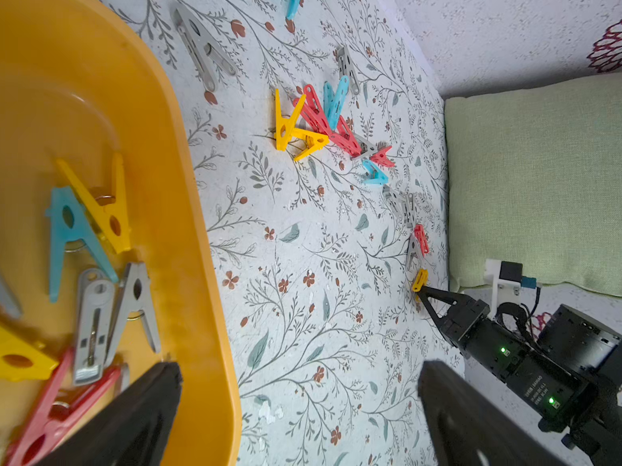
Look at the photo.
Prompt: Does the TCP fall short of the red clothespin at (46, 428) after 1 inch along its heading?
Response: no

Prompt: To aim at the teal clothespin at (70, 227), where should the TCP go, across and up or down? (Unit: inches) Round it.
Response: left: 5, up: 1

Prompt: How far left or right should I steer the arm to line up with the yellow clothespin at (110, 215)? (Unit: inches) Round it.
Response: left: 5

Prompt: Along the hand's up/down axis, how far is the red clothespin at (46, 428) from the gripper's pointing line? (Unit: inches) Round it.
Response: down: 2

Prompt: would 6 inches of forward travel leave the gripper short of the teal clothespin at (70, 227)
Response: no

